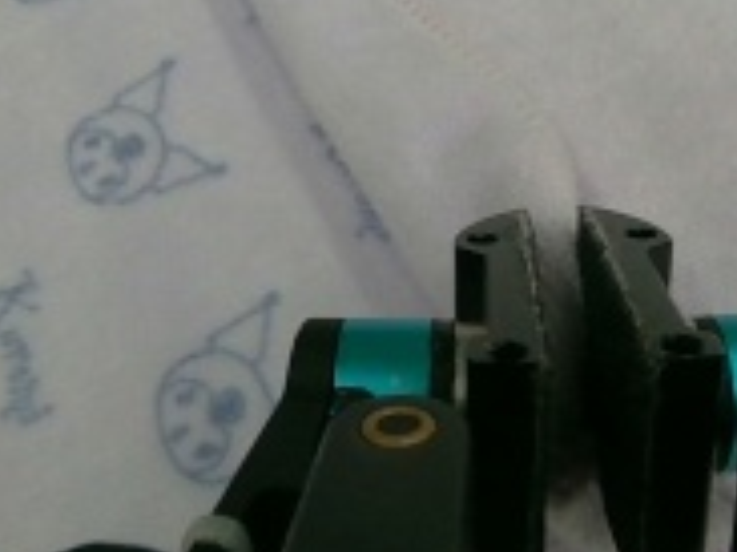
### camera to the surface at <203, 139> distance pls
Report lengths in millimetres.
Close to 150 millimetres.

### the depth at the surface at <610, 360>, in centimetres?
Somewhere near 8.7 centimetres.

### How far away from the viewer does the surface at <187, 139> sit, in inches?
Roughly 5.9 inches from the viewpoint.

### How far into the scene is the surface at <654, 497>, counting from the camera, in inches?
It's about 3.0 inches away.

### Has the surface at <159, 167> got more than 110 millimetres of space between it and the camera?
yes

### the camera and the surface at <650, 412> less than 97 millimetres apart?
yes

